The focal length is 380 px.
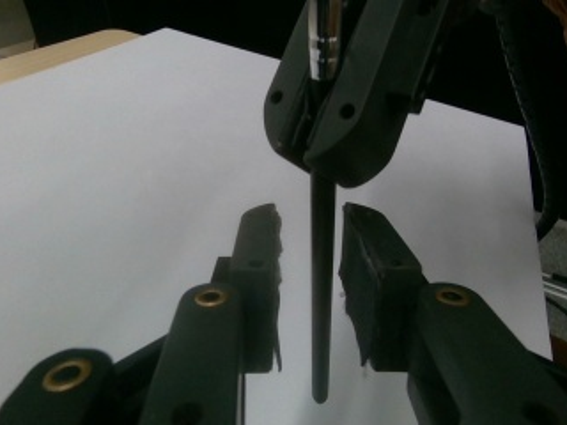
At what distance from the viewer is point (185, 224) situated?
0.257 m

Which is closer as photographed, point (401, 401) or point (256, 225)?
point (256, 225)

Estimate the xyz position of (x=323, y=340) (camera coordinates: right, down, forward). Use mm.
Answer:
(11, 37, 112)

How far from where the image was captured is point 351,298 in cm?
9.8

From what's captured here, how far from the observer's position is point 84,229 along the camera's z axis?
24.0cm

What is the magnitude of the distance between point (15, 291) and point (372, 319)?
201 millimetres

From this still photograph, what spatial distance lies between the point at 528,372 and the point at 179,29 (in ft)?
4.280

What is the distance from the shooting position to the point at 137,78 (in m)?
0.417

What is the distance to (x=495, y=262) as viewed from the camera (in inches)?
10.77

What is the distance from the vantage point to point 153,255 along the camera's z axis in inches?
9.12

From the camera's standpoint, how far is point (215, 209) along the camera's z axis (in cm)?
27.2

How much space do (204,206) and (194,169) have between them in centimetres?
4.6

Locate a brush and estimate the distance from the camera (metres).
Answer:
(321,293), 0.093 metres

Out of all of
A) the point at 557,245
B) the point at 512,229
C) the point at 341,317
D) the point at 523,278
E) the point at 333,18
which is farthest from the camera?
the point at 557,245

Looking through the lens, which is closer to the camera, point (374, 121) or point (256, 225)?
point (374, 121)

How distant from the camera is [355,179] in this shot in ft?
0.270

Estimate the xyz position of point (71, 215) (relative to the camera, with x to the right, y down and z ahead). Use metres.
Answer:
(-0.139, 0.002, 0.247)

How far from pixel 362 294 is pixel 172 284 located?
0.155m
